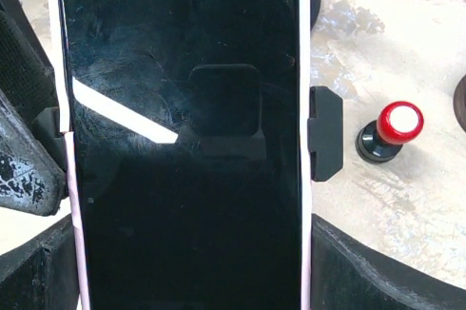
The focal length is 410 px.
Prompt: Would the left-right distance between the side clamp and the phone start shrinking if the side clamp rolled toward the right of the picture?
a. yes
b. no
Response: b

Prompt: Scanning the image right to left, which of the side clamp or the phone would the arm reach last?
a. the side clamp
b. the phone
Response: b

